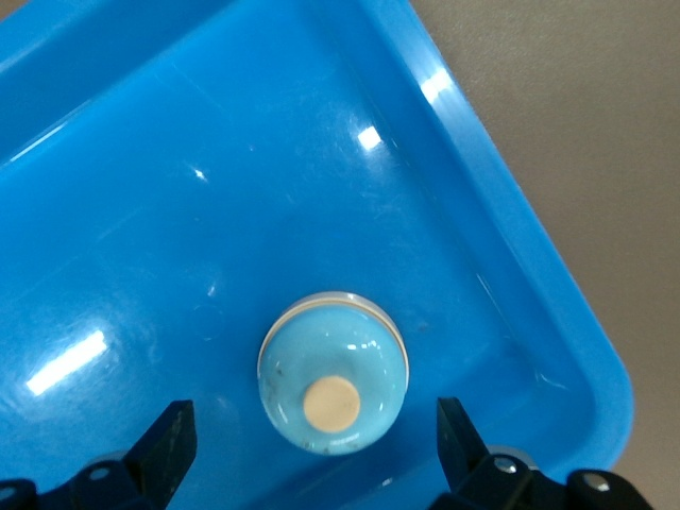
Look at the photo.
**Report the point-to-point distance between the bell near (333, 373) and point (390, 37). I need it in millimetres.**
roughly 121 millimetres

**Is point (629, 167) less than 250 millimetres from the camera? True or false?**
true

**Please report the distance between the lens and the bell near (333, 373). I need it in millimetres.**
roughly 148 millimetres

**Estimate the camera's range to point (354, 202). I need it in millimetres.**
roughly 179 millimetres

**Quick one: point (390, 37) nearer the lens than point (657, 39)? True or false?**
true

